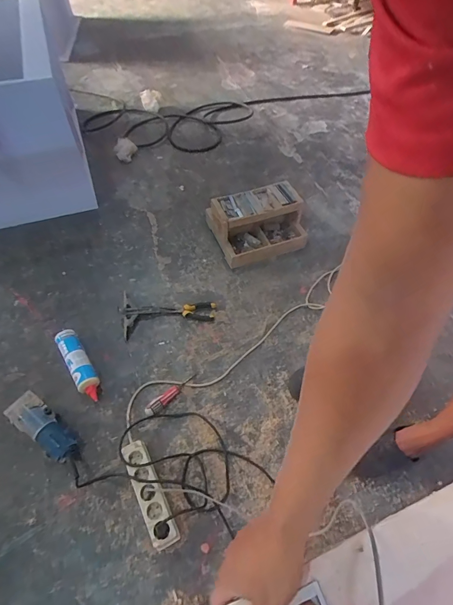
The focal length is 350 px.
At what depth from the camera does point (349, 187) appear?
1.762 metres

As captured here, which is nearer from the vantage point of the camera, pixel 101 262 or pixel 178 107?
pixel 101 262

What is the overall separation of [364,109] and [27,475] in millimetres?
2689

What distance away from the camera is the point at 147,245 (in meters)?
1.485

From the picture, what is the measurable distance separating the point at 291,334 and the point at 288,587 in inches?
36.71

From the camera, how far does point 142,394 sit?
3.587ft

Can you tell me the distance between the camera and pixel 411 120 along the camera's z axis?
0.196 metres

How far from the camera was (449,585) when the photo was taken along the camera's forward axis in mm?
381

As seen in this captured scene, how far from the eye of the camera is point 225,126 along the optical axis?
2086 millimetres

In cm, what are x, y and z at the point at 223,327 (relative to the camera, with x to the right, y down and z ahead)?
(-0.9, 8.9, 124.2)

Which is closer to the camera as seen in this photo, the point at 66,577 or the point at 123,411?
the point at 66,577

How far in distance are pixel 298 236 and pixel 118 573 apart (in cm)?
124.8

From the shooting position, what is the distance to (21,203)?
5.238 feet

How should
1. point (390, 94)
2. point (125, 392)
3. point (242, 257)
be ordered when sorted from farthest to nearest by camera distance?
point (242, 257) > point (125, 392) > point (390, 94)

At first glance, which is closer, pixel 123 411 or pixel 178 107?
pixel 123 411

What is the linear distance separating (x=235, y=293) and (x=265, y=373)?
1.095 ft

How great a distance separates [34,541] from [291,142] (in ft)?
6.755

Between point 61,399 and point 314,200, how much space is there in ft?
4.567

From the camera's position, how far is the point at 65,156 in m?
1.380

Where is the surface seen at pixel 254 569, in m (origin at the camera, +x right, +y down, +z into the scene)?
(0.028, 0.267, 0.347)

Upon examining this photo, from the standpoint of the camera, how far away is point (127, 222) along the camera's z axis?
1.578 m

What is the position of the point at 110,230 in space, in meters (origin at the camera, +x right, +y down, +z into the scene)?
(-0.513, -0.318, 1.543)

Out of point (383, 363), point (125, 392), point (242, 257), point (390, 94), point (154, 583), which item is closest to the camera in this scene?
point (390, 94)
